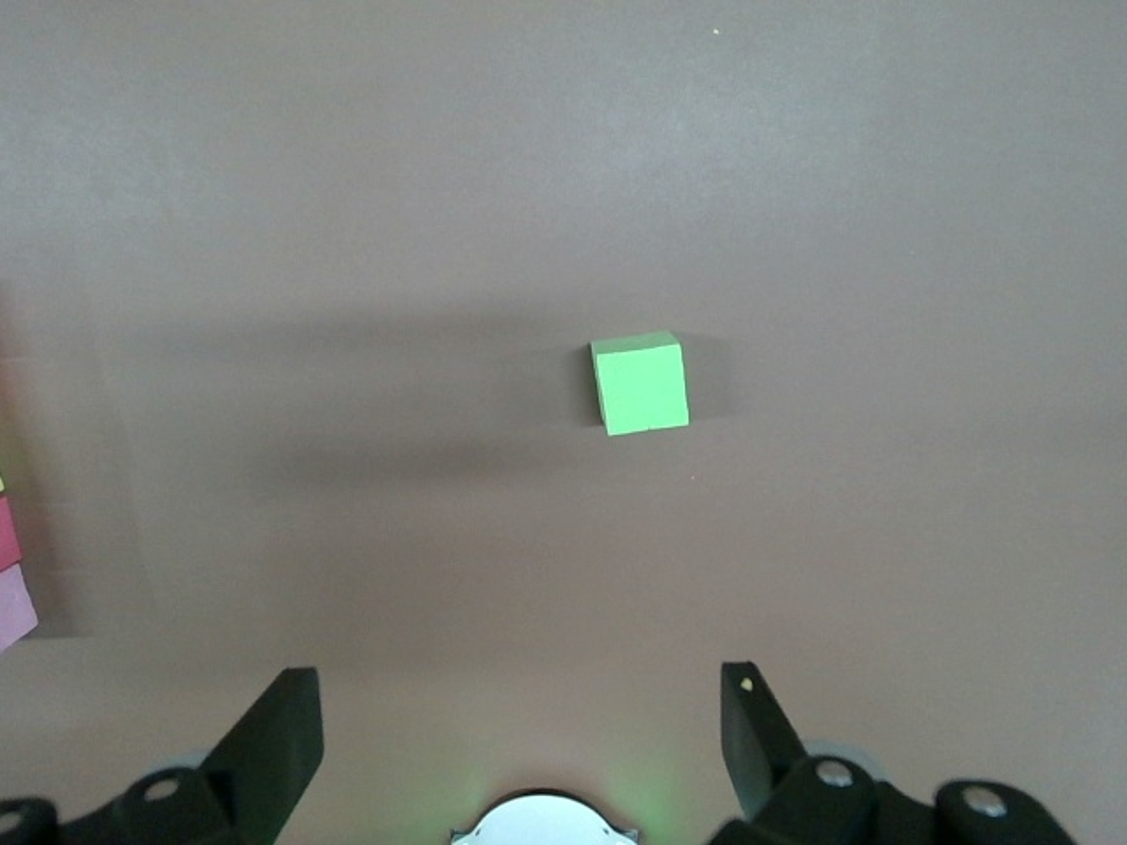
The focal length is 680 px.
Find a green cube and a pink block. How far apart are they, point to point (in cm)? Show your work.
Green cube: at (640, 370), depth ≈ 47.7 cm
Pink block: at (9, 546), depth ≈ 57.7 cm
Difference across the image ≈ 54.6 cm
Depth difference = 57.7 - 47.7 = 10.0 cm
Total distance = √(difference across the image² + depth difference²) = √(54.6² + 10.0²) = 55.5 cm
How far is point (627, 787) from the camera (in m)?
0.658
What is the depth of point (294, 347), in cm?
53.2
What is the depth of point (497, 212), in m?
0.500
